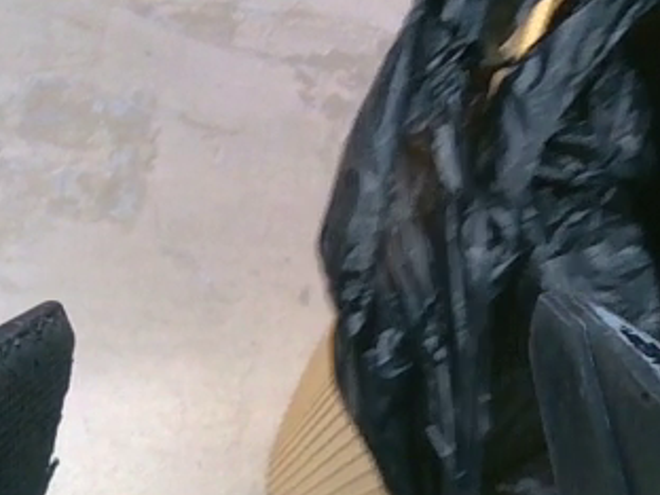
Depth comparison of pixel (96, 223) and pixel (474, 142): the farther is pixel (96, 223).
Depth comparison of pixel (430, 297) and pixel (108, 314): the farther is pixel (108, 314).
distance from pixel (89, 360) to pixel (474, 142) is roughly 32 centimeters
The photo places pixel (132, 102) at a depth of 50 centimeters.
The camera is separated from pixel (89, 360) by 44 centimeters.
